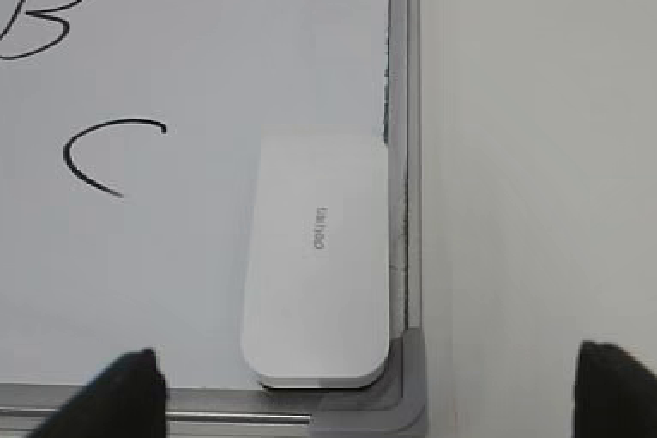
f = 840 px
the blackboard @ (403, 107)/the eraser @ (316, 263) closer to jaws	The eraser
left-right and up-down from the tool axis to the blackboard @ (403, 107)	2.7 cm right, 5.5 cm down
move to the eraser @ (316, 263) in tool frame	1.8 cm left, 9.3 cm down, 23.1 cm forward
